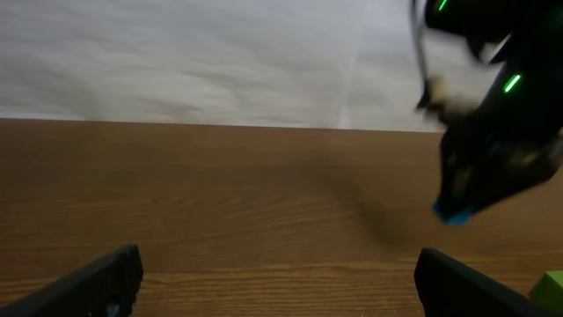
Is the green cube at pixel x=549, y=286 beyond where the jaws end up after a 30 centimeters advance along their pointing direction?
no
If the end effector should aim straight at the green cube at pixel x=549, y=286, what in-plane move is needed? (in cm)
right by 26.9 centimeters, then down by 16.9 centimeters
